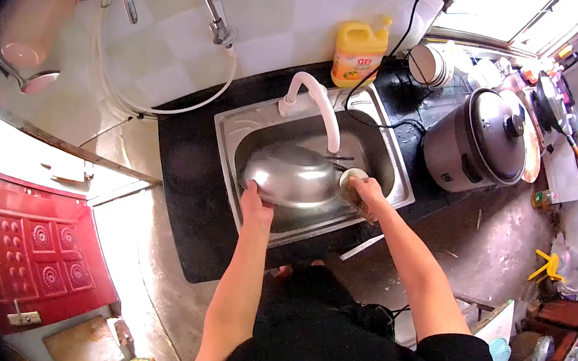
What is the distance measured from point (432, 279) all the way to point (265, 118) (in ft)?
1.918

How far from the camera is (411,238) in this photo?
0.369 meters

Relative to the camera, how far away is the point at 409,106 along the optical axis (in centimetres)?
66.1

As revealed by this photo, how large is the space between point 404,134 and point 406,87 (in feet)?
0.628

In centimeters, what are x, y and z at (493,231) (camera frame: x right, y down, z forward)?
(152.7, 40.8, 114.5)

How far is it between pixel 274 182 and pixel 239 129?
0.211 meters

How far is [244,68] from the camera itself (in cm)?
59.5

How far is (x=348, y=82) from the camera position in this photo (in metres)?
0.605

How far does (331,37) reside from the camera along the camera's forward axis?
0.490 meters

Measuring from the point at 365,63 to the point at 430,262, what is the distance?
524 mm

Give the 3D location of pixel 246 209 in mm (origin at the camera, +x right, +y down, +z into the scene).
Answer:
(-84, 58, 439)

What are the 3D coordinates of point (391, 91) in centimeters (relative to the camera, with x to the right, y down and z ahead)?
(34.7, -30.3, 67.0)

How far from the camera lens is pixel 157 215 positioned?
4.195ft

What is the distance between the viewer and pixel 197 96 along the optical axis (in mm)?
596

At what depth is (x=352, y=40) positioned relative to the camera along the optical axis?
48.8cm

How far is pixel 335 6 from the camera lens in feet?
1.369

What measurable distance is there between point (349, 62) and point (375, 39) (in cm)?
9.9
